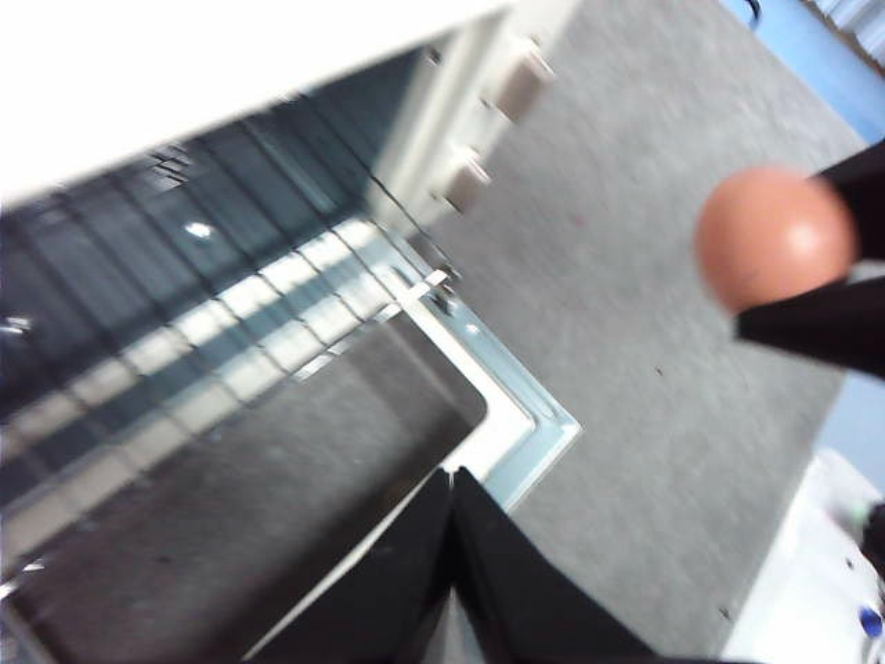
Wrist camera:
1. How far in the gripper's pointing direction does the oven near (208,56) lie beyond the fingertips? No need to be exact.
Approximately 0.08 m.
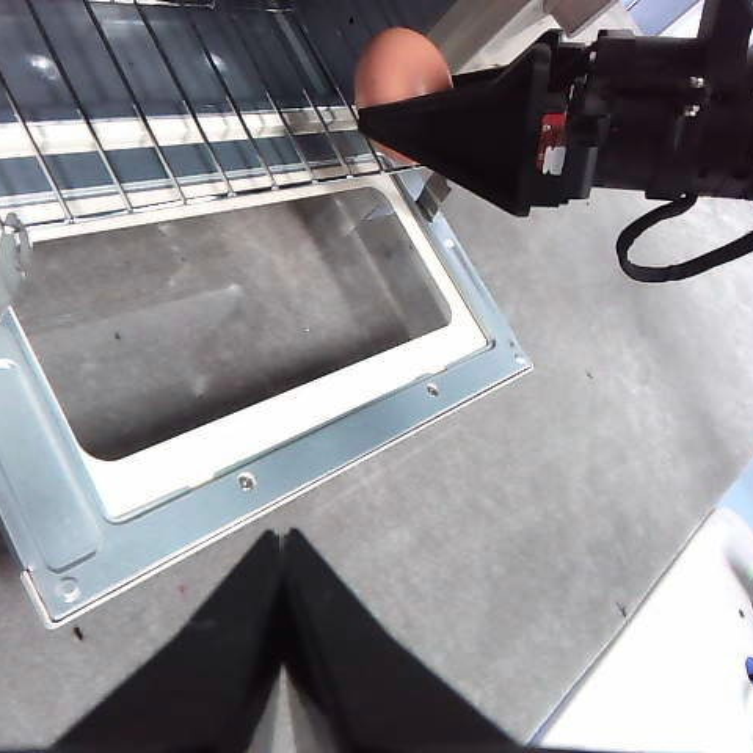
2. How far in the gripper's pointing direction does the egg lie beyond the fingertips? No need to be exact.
Approximately 0.25 m.
